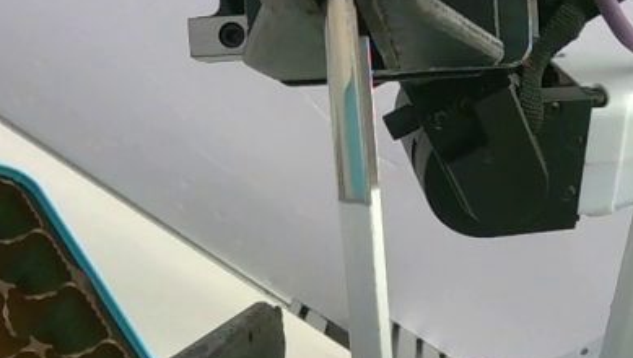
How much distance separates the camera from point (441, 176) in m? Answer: 0.26 m.
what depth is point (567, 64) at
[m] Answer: About 0.28 m from the camera.
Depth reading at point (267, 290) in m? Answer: Approximately 0.67 m.
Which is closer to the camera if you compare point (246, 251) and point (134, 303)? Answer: point (134, 303)
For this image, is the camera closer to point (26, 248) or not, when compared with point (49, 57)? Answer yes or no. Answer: Yes
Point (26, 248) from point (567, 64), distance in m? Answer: The distance is about 0.31 m.
